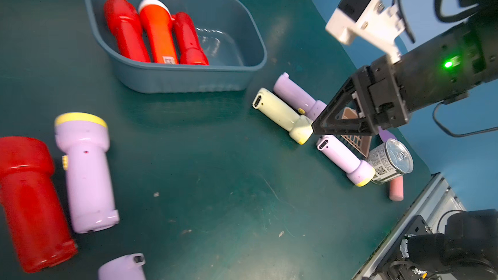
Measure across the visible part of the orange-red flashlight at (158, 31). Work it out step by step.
Physical span ≈ 3.7 cm
Edge pixels: (147, 35), (171, 28)
Span in the image = √((171 - 147)² + (35 - 28)²) = 25 px
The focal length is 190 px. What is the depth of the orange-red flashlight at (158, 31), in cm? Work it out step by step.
Distance from the camera = focal length · physical span / span in the image = 190 · 3.7 / 25 = 28.1 cm
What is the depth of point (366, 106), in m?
0.205
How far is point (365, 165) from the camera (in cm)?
36.4
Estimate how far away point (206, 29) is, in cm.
37.5
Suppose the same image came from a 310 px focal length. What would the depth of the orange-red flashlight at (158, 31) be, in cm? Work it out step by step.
Distance from the camera = focal length · physical span / span in the image = 310 · 3.7 / 25 = 45.9 cm
